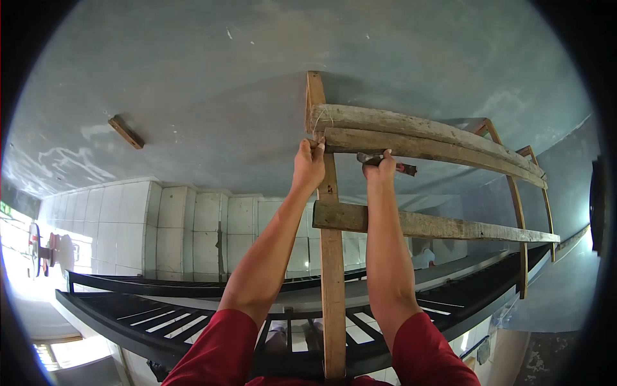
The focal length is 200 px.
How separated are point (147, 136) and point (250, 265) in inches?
41.57

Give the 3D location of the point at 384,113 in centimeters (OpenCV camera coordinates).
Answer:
(23.9, -26.8, 50.4)

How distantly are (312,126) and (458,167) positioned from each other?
1.756m

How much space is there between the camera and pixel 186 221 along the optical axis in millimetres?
1575

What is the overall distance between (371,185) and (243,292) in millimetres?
336

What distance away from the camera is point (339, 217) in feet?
1.373

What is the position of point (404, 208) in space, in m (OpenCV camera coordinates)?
(1.539, 0.055, 2.736)

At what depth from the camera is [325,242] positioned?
443 millimetres

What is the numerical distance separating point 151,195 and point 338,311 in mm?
1750

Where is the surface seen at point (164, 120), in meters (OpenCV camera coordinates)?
(-0.704, -0.430, 0.755)

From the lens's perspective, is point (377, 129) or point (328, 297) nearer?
point (328, 297)

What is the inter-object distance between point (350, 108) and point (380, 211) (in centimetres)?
30.4

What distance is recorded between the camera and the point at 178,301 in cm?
85.3

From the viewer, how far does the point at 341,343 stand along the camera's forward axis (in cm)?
36.4

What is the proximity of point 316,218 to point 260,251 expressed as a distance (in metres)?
0.146

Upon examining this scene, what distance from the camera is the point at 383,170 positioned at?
1.375ft

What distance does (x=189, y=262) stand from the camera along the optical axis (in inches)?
60.74

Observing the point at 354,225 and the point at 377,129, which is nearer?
the point at 354,225

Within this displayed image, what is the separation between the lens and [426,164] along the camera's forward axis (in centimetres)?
143.0

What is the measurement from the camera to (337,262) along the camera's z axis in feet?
1.392
